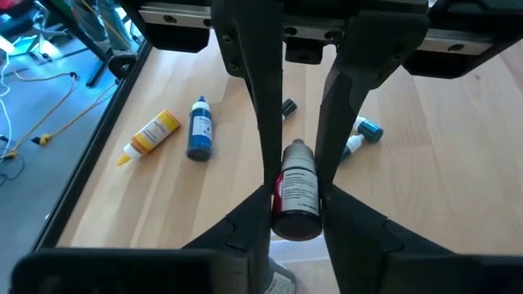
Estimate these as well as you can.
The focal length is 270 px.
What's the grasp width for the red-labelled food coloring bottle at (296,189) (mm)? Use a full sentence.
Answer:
A gripper closing on the red-labelled food coloring bottle at (296,189) needs an opening of about 17 millimetres.
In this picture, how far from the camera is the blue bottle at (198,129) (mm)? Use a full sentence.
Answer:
The blue bottle at (198,129) appears at a camera distance of 385 millimetres.
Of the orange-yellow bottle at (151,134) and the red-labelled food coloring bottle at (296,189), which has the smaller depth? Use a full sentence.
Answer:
The nearer to the camera, of the orange-yellow bottle at (151,134) and the red-labelled food coloring bottle at (296,189), is the red-labelled food coloring bottle.
